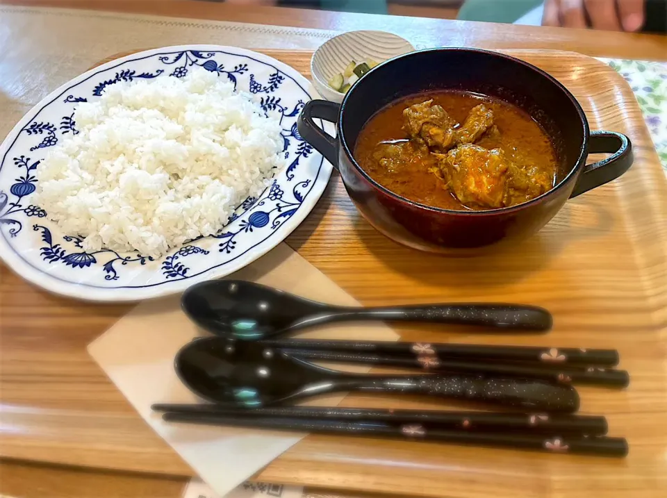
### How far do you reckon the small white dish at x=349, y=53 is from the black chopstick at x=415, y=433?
About 31.3 cm.

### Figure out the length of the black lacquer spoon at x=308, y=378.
About 20.0 cm.

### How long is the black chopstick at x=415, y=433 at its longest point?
About 21.7 cm.

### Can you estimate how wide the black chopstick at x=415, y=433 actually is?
About 0.7 cm.

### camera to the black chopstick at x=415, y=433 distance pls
About 32.1 cm.

